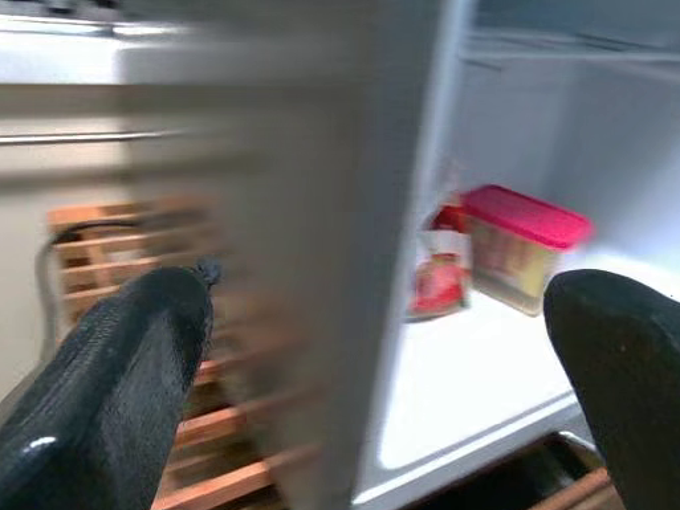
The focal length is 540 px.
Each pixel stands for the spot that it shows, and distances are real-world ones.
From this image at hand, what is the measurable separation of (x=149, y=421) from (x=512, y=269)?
0.383 meters

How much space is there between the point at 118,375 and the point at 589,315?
71 mm

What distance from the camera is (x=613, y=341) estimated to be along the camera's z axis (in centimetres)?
8.1

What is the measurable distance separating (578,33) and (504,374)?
353 millimetres

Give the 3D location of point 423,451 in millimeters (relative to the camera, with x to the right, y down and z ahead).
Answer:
(45, 106, 295)

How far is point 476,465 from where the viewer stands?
1.034ft

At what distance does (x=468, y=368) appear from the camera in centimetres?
35.2

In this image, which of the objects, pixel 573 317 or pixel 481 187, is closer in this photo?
pixel 573 317

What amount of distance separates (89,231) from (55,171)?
0.225ft

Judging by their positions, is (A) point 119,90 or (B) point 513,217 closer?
(B) point 513,217

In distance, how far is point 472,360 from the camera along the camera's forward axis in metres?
0.359

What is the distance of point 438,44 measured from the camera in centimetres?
16.7

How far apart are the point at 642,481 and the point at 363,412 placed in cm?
17.9

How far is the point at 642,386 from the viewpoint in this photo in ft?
0.244

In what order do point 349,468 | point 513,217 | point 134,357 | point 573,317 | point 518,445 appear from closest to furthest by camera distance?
point 134,357 < point 573,317 < point 349,468 < point 518,445 < point 513,217

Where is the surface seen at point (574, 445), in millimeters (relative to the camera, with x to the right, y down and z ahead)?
(159, 129, 371)

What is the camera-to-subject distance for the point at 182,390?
8.7 cm

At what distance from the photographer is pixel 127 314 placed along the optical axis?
0.243 ft

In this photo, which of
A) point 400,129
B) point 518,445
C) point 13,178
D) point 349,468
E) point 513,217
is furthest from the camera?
point 13,178

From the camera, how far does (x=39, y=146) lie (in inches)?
20.30

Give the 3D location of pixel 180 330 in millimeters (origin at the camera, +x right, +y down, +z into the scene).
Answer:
(-25, 12, 84)

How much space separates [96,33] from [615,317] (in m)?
0.552

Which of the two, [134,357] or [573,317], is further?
[573,317]
